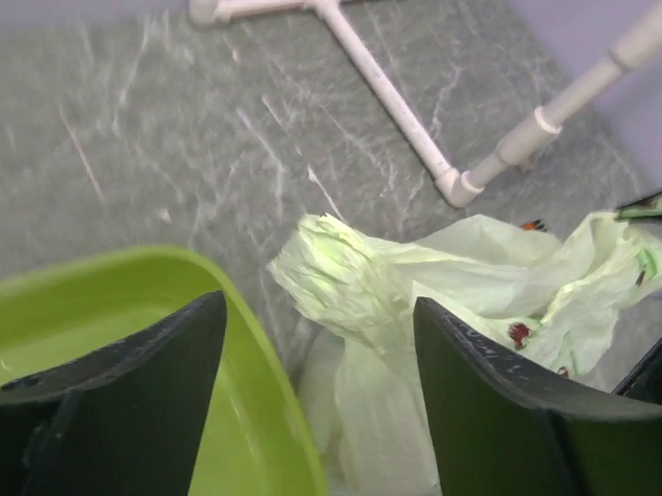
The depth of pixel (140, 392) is 9 centimetres.
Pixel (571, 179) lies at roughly 71 centimetres from the camera.
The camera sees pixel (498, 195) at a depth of 64 centimetres.
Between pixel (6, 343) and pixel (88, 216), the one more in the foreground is pixel (6, 343).
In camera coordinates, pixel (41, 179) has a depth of 44 centimetres.
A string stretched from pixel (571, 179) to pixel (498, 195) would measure 17 centimetres.
